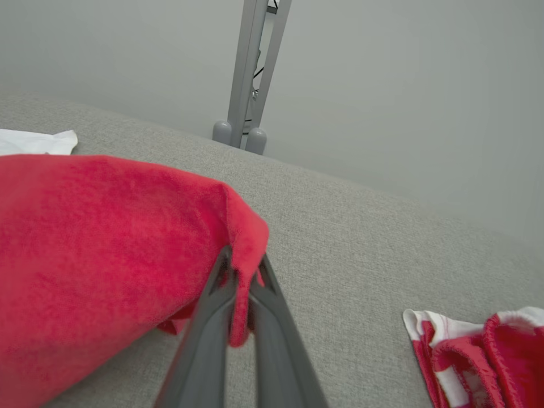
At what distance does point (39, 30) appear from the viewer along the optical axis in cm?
49.6

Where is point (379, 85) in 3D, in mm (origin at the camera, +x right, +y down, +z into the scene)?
(178, -198, 508)

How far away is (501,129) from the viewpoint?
522mm

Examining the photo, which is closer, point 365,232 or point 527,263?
point 365,232

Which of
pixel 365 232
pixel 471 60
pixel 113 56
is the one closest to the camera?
pixel 365 232

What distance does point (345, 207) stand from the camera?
279 millimetres

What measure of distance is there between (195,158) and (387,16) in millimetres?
376

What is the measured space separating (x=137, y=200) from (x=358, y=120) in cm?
51.4

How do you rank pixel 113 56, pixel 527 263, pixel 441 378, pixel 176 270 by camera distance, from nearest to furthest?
pixel 176 270 → pixel 441 378 → pixel 527 263 → pixel 113 56

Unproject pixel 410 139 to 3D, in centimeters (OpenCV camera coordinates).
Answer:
(25.4, -11.8, 56.0)

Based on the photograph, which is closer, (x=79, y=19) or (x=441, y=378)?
(x=441, y=378)

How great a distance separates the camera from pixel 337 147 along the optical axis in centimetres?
59.6

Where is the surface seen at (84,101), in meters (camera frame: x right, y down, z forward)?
(-0.409, -0.226, 0.581)

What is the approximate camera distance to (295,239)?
0.22m

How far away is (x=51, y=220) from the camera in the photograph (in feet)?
0.35

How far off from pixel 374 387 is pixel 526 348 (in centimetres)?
9.1

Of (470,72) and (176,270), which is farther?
(470,72)

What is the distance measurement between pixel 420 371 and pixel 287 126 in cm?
49.0

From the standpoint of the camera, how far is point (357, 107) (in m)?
0.54

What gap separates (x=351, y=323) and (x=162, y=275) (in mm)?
130

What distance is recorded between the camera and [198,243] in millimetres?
112

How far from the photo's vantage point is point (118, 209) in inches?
4.37

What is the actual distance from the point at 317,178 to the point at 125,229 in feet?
0.76
